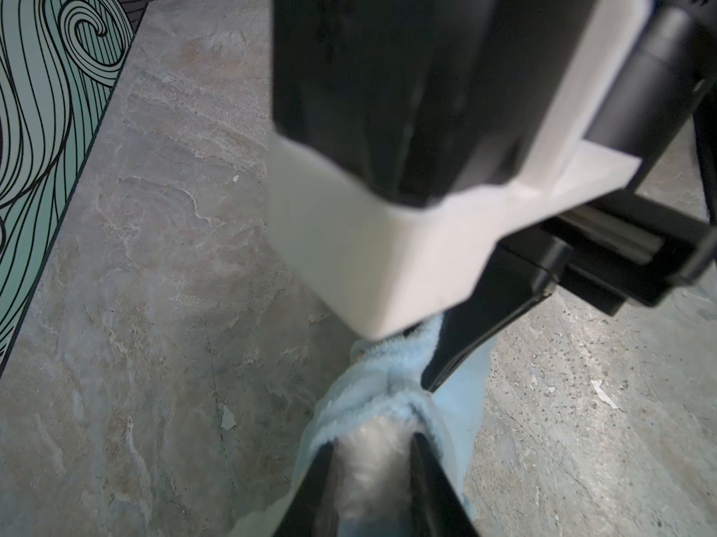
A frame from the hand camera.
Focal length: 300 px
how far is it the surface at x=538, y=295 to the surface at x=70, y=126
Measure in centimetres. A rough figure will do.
They're about 64 cm apart.
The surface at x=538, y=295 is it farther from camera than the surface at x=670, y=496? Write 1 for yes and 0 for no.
0
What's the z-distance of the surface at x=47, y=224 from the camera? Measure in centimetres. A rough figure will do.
44 cm, roughly.
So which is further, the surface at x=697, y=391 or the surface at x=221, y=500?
The surface at x=221, y=500 lies farther out.
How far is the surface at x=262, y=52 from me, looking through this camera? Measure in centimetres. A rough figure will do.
It's about 42 cm away.
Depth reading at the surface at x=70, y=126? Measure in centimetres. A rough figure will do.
Its depth is about 47 cm.
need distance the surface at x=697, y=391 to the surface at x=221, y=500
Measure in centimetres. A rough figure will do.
It's about 38 cm.
